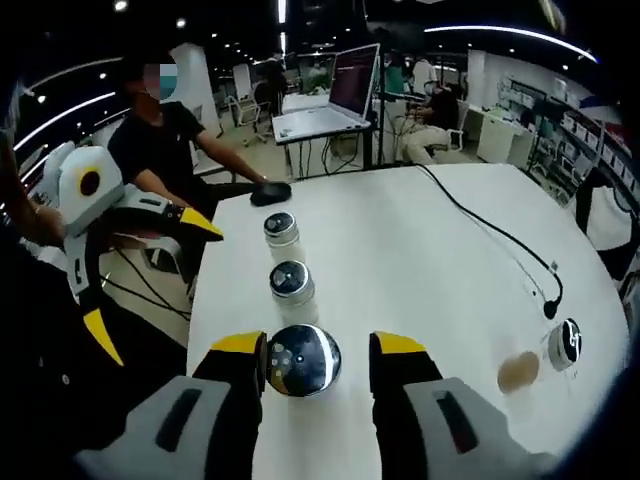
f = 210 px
> Would the spot at (x=263, y=206) be farther from the viewpoint than the spot at (x=281, y=376)? Return JSON.
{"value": true}
> In terms of distance from the camera, does the spot at (x=274, y=98) exceed the spot at (x=463, y=194)? Return JSON.
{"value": true}
> Depth difference? the spot at (x=412, y=114) vs. the spot at (x=445, y=344). In cm, please. Return JSON.
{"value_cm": 140.5}
